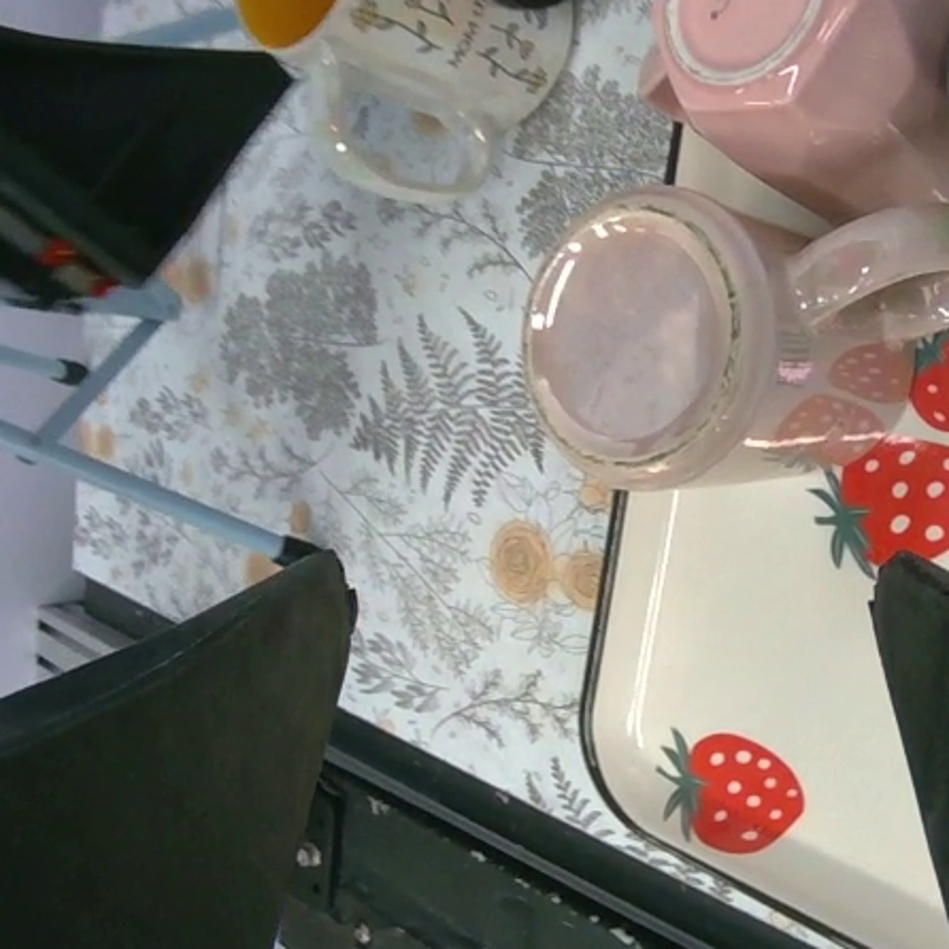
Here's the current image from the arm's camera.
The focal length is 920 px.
Suppose the pink mug at x=803, y=18 was the goal and the gripper had been traveling to the left as the camera sees it. Has it overshot or stopped short?
overshot
If you read the image row by row starting at the top edge, which of the handle at x=896, y=275 or the pink mug at x=803, y=18 comes up first?
the pink mug
Suppose the handle at x=896, y=275 were carried across to the other side of the gripper. Would the gripper then be to the right of it, as the camera sees it?
yes
